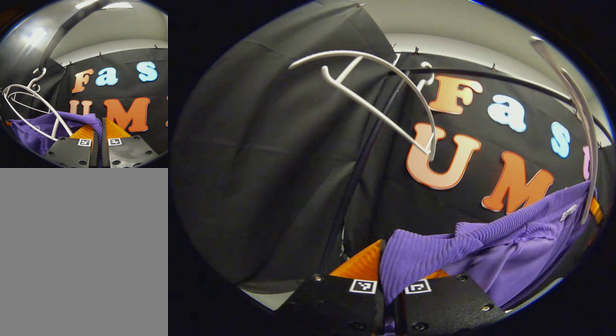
The point at [121, 133] appears at a camera distance of 6.9 cm.
Behind the point at [80, 72], at a greater camera distance, sits the point at [55, 69], by 18.5 cm.
The depth of the point at [119, 95] is 55.6 cm.
The z-distance from the camera to the point at [44, 86] is 101.9 cm.
The estimated depth of the point at [64, 119] from the camera is 14.1 cm.
From the viewpoint of this photo, the point at [72, 36] is 174.3 cm away.
